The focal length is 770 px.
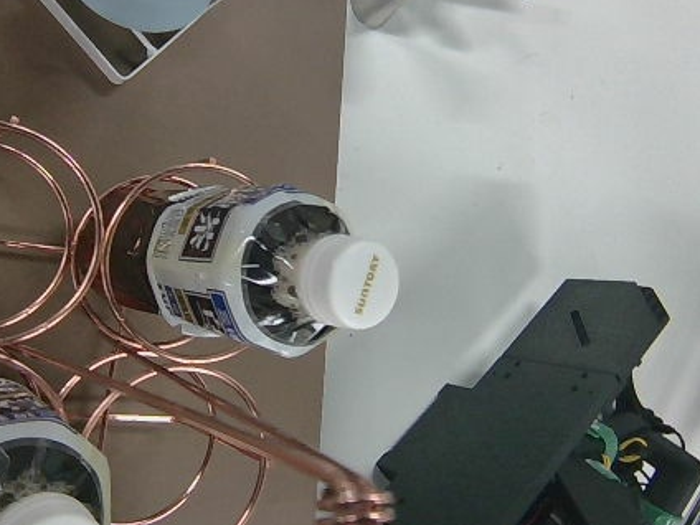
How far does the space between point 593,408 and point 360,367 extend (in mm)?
176

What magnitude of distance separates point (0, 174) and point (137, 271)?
0.118 m

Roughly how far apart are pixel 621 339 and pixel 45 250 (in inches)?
16.97

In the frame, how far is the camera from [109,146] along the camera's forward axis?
0.418 meters

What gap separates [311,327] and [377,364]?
1.195 feet

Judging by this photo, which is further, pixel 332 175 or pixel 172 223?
pixel 332 175

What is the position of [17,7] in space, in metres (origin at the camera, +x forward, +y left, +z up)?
(0.390, 0.176, 0.135)

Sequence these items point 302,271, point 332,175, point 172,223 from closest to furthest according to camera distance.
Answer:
point 302,271
point 172,223
point 332,175

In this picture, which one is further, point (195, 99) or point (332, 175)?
point (332, 175)

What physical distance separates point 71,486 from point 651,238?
73.0cm

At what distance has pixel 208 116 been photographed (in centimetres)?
45.0

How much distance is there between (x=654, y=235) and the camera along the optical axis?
0.836 meters

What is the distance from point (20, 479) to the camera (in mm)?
219

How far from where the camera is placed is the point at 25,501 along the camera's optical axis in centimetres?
20.6

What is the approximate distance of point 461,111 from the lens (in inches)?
27.20

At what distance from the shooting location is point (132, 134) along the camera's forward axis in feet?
1.396

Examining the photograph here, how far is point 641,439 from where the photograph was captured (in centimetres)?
69.5

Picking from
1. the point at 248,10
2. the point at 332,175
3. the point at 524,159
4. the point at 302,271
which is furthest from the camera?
the point at 524,159

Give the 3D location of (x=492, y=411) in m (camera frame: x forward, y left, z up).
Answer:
(0.618, -0.111, -0.117)

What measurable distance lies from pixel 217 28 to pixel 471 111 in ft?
1.013

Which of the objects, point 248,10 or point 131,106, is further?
point 248,10

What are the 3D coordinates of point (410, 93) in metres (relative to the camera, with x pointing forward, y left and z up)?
(0.659, -0.051, 0.145)

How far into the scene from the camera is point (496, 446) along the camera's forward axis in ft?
1.909
